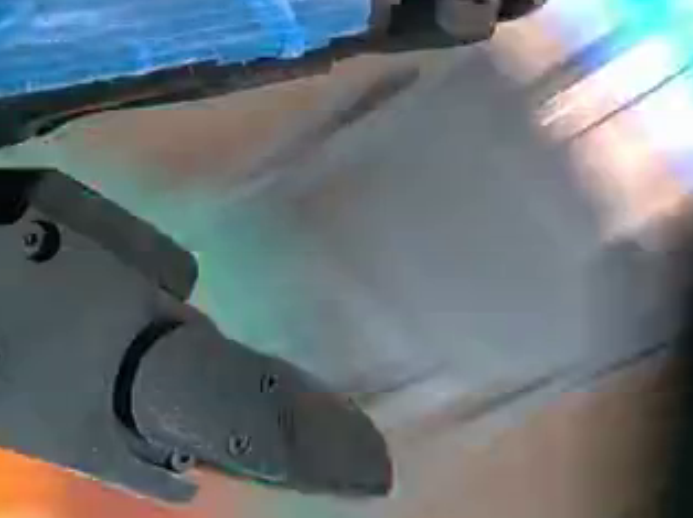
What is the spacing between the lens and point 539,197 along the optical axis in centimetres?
111.8

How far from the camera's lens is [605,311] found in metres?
1.14

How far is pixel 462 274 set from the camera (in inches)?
46.08

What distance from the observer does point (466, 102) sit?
1.11 m

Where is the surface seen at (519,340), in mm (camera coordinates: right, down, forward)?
(229, 107, 1148)

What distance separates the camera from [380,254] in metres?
1.19

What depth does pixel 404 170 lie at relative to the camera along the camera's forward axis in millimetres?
1149

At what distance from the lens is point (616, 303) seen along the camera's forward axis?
1131 millimetres

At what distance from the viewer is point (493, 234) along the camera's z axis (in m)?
1.14

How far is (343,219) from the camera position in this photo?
1.19 meters

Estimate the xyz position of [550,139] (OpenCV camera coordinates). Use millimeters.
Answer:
(264, -154, 1100)
